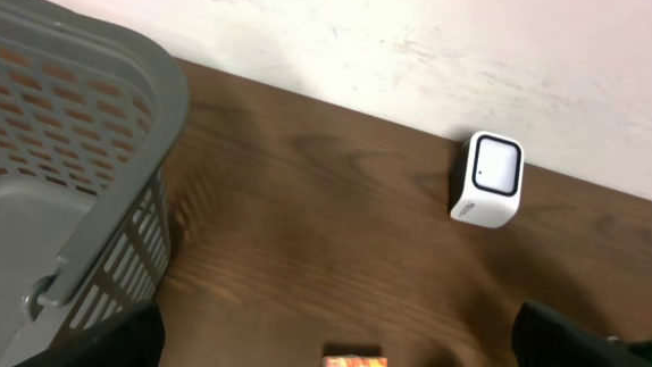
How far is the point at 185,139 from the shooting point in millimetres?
543

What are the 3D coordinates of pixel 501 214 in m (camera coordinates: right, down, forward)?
(0.257, 0.045, 0.531)

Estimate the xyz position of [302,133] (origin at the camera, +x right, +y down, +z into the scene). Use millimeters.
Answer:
(-37, -79, 590)

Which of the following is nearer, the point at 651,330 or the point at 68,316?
the point at 68,316

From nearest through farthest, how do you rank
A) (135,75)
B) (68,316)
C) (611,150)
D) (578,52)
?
(68,316) → (135,75) → (578,52) → (611,150)

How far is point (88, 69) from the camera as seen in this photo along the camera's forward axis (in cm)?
27.3

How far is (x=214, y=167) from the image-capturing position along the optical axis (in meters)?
0.530

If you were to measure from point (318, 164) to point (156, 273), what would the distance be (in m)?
0.271

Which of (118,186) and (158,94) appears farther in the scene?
(158,94)

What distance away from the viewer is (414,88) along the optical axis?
1.883ft

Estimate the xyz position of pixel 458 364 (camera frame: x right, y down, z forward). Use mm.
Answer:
(167, 228, 455)

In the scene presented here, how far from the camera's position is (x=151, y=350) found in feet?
0.311

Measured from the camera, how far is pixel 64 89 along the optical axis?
31.9 centimetres

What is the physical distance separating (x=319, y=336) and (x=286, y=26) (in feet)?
1.385

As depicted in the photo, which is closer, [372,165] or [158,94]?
[158,94]

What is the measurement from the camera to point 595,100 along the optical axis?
521 mm

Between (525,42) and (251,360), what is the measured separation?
518mm

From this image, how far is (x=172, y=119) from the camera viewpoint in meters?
0.233

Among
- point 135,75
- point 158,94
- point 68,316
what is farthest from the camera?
point 135,75

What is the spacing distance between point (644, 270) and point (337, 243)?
0.516m

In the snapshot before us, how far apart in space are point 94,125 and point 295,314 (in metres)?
0.295

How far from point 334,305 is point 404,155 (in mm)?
274

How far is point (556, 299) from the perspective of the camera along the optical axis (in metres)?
0.526
